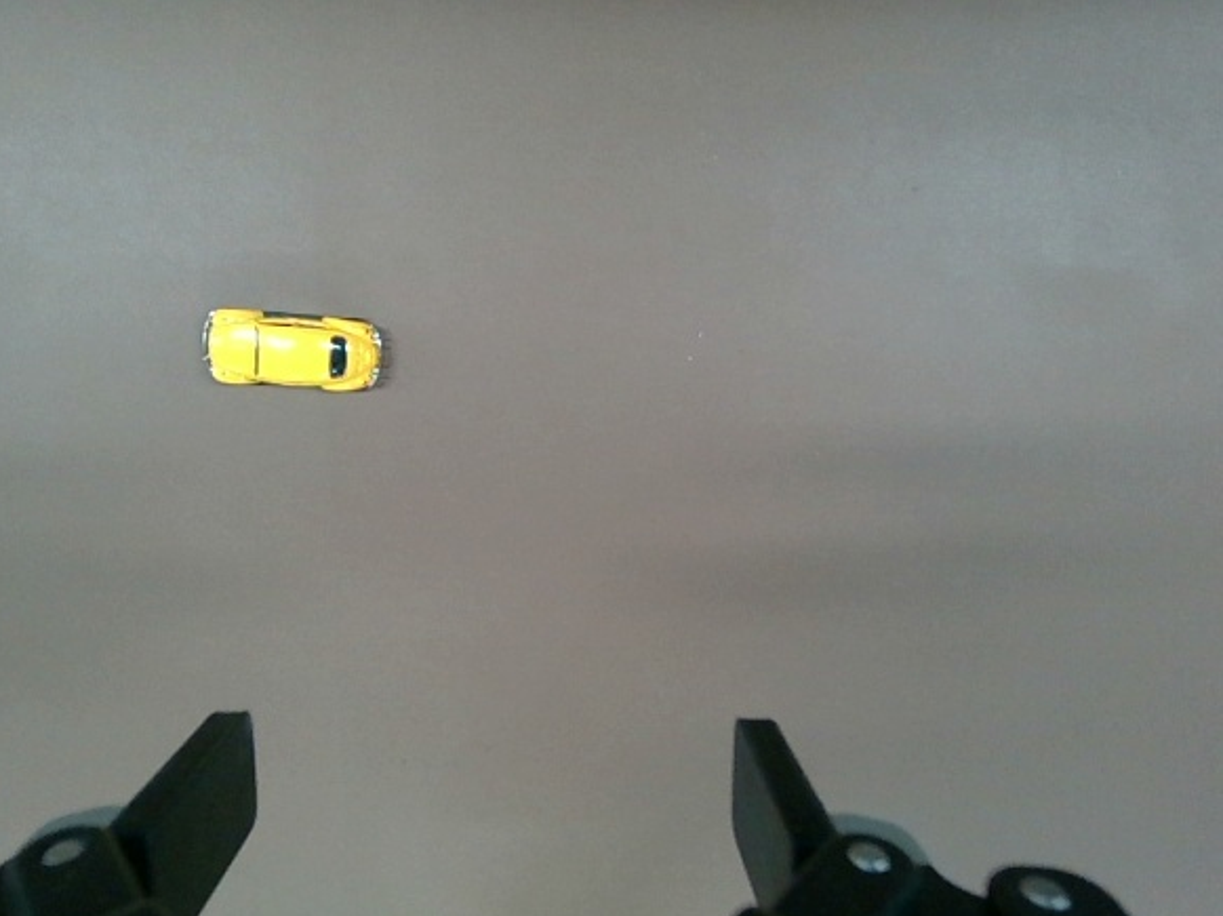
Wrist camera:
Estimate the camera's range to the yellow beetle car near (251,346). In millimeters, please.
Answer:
roughly 496 millimeters
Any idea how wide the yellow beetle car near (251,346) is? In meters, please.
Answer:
roughly 0.045 meters
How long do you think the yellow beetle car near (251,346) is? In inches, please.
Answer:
roughly 4.3 inches
